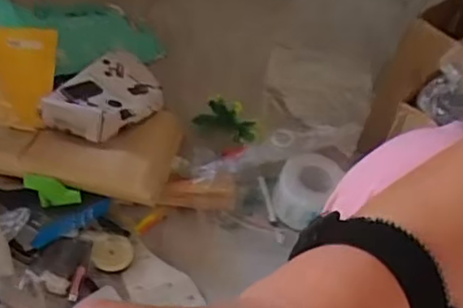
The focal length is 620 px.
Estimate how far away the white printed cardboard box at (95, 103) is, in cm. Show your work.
Edges: (48, 127), (148, 67)
Actual size ≈ 18.5 cm
Apparent size = √((148 − 48)² + (127 − 67)²) = 117 px
Depth = focal length × actual size ÷ apparent size = 620 × 18.5 ÷ 117 = 98.0 cm
